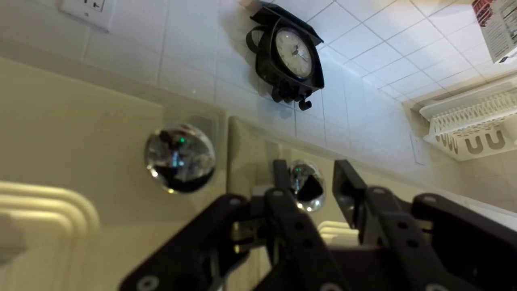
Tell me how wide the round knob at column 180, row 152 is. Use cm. 3.0 centimeters
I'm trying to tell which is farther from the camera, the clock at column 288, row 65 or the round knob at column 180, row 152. the clock
